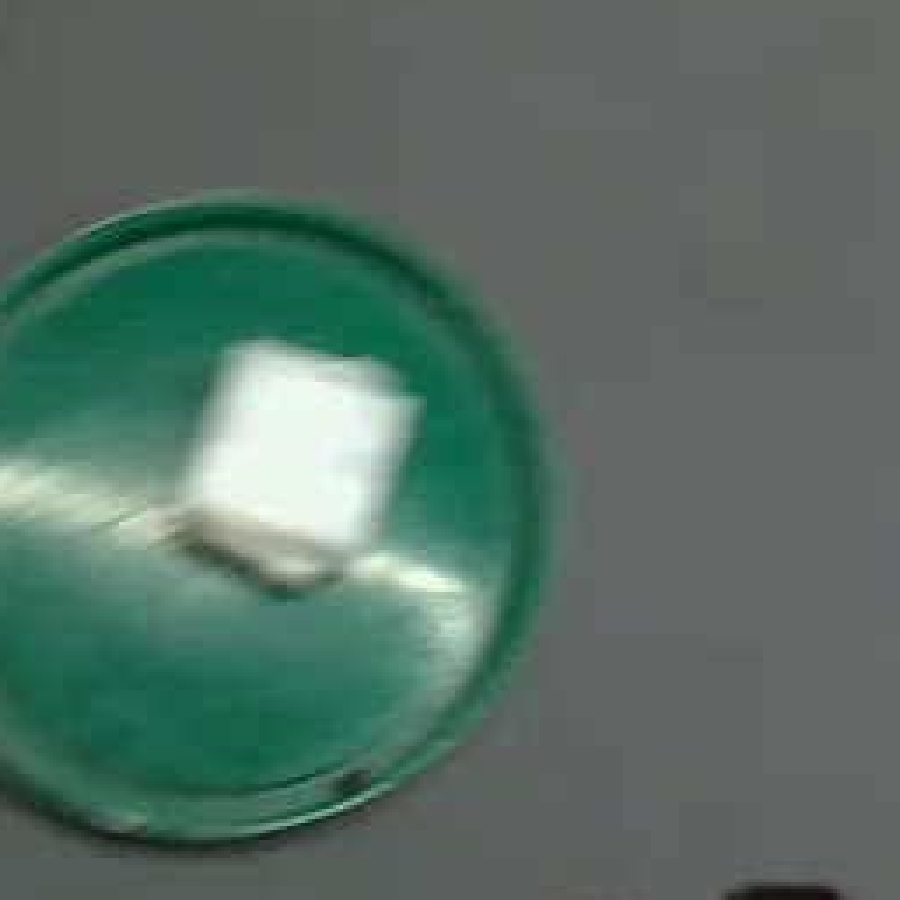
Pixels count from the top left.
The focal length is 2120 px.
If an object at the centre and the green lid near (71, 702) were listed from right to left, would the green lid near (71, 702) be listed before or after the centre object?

after

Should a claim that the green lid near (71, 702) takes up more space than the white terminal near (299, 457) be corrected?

no

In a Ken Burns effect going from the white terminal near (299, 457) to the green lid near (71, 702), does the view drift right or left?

left

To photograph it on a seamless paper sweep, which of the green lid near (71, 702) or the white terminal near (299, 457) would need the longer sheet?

the green lid

